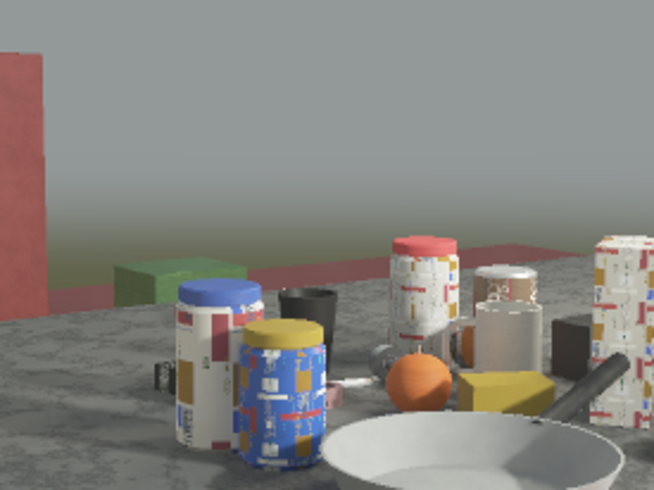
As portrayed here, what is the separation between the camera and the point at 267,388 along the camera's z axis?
3.674ft

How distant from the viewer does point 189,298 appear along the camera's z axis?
1175 mm

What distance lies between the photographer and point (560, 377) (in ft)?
4.907

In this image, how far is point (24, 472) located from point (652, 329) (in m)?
0.602

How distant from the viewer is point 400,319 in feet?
5.095

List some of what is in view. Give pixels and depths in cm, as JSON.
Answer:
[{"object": "block", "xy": [505, 393], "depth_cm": 125.0}, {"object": "box", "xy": [626, 327], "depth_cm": 127.3}, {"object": "jar", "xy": [210, 360], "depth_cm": 116.9}]

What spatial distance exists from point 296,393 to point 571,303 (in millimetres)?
946

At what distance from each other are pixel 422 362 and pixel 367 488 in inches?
13.74

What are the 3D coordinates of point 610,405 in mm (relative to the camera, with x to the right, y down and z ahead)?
(277, 158, 1287)

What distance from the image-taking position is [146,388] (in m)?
1.427

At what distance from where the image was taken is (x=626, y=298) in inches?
49.99

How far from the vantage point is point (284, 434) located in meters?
1.123

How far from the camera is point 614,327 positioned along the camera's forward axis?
4.189 ft

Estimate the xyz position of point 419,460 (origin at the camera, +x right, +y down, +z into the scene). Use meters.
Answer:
(0.081, 0.188, 1.141)
